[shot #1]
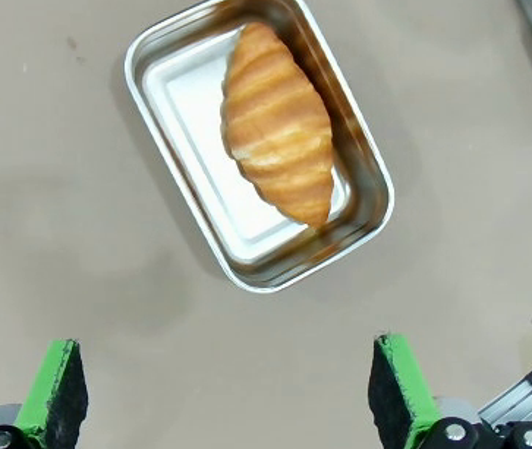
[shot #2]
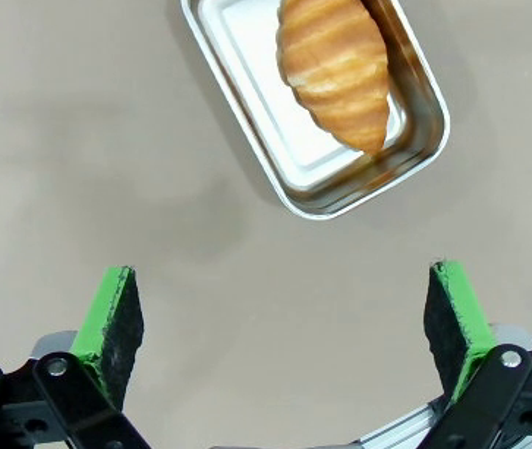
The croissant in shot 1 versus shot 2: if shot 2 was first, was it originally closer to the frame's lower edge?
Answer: No.
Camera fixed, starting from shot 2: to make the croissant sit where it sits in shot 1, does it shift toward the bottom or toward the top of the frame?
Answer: Toward the bottom.
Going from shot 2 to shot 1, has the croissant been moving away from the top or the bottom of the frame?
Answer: The top.
